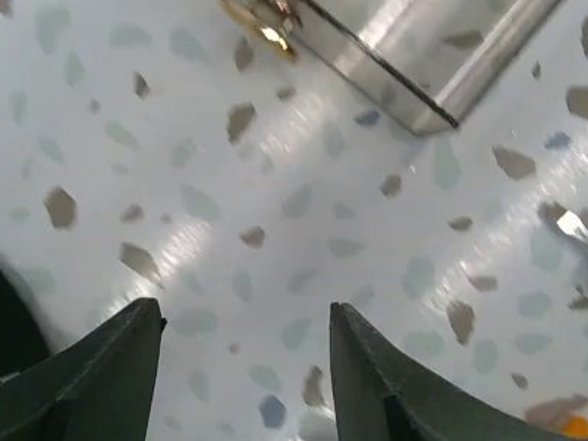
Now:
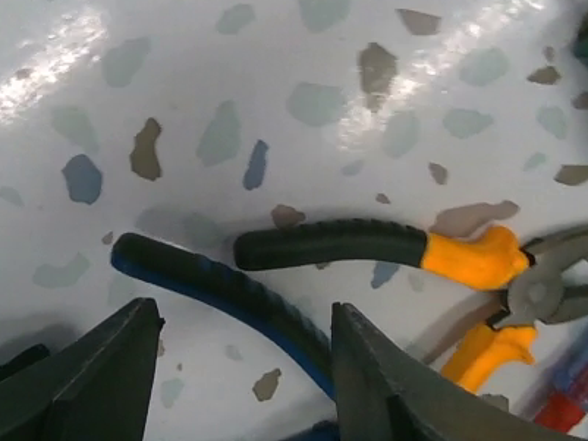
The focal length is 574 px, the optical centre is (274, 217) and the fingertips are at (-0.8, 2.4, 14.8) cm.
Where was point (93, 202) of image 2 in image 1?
[280, 428]
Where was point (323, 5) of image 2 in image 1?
[416, 281]
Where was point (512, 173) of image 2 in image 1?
[575, 374]
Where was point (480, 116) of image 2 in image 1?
[541, 337]
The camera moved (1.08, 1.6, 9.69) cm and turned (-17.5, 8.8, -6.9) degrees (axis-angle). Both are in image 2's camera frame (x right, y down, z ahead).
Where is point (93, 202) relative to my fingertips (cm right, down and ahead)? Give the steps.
Match in image 1: (280, 428)
Lens distortion: small
With the camera's turn undone = (280, 428) rotated by (17.5, -8.8, 6.9) degrees = (179, 239)
Shift in x = 179 - 93 = 86 px
Pixels from centre = 179 - 274 = -95 px
Depth = (focal length * move right - pixels from centre * move ahead) / shift = (574 * 1.08 - (-95) * 9.69) / 86 = (619.92 - (-920.55)) / 86 = 1540.47 / 86 = 17.9 cm
Right of the camera = (x - centre x) * depth / focal length = (93 - 274) * 17.9 / 574 = -5.6 cm
Down from the camera = (y - centre y) * depth / focal length = (202 - 217) * 17.9 / 574 = -0.5 cm
Offset = (right, down, depth) - fingertips = (-5.6, -0.5, 17.9) - (-0.8, 2.4, 14.8) = (-4.8, -2.9, 3.1) cm
Between the fingers? no
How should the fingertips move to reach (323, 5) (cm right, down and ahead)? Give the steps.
Match in image 1: (416, 281)
Lens distortion: small
With the camera's turn undone = (416, 281) rotated by (17.5, -8.8, 6.9) degrees = (328, 116)
Shift in y = 116 - 5 = 111 px
Pixels from centre = 116 - 217 = -101 px
Depth = (focal length * move down - pixels from centre * move ahead) / shift = (574 * 1.6 - (-101) * 9.69) / 111 = (918.4 - (-978.69)) / 111 = 1897.09 / 111 = 17.1 cm
Right of the camera = (x - centre x) * depth / focal length = (323 - 274) * 17.1 / 574 = 1.5 cm
Down from the camera = (y - centre y) * depth / focal length = (5 - 217) * 17.1 / 574 = -6.3 cm
Offset = (right, down, depth) - fingertips = (1.5, -6.3, 17.1) - (-0.8, 2.4, 14.8) = (2.3, -8.7, 2.3) cm
Between the fingers? no
